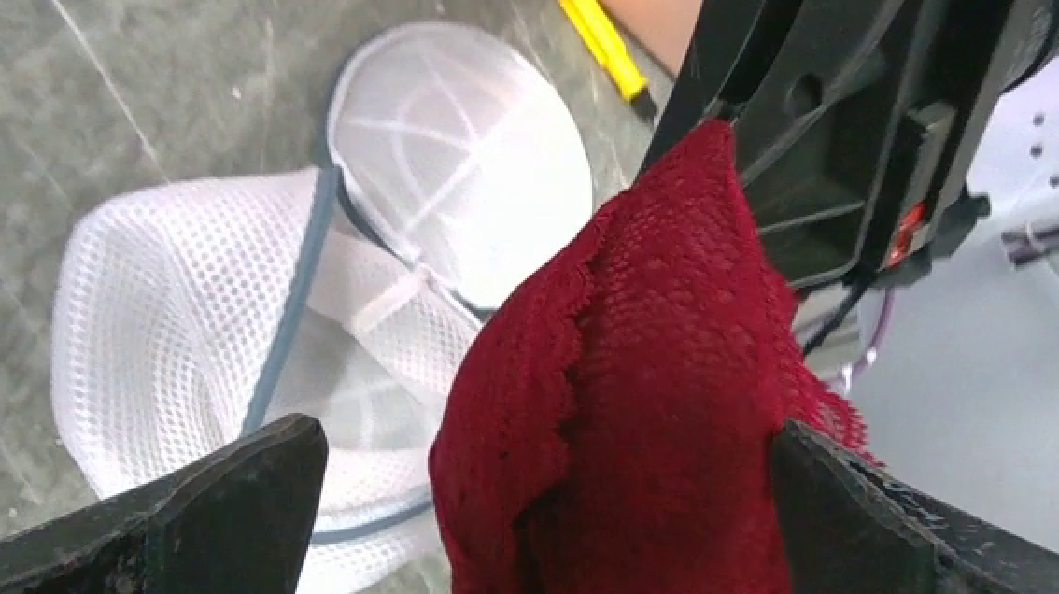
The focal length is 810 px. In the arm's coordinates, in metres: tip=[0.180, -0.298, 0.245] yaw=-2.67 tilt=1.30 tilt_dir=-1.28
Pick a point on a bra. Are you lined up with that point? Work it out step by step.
Bra: at (647, 426)
Spot straight below the gripper: (524, 439)
Gap right in the picture ≈ 0.017 m
Gap up in the picture ≈ 0.002 m
Picture right, in the arm's axes = (cos(yaw), sin(yaw)) = (cos(-2.67), sin(-2.67)) = (-0.891, -0.454)
Picture up, in the arm's axes = (-sin(yaw), cos(yaw)) = (0.454, -0.891)
Move = gap right × picture right + gap up × picture up = 0.017 × (-0.891, -0.454) + 0.002 × (0.454, -0.891) = (-0.014, -0.010) m
New position = tip + move = (0.180, -0.298) + (-0.014, -0.010) = (0.166, -0.308) m
Distance to move = √((-0.014)² + (-0.010)²) = 0.017 m
Lined up (within 0.02 m)? 0.017 < 0.02, so yes
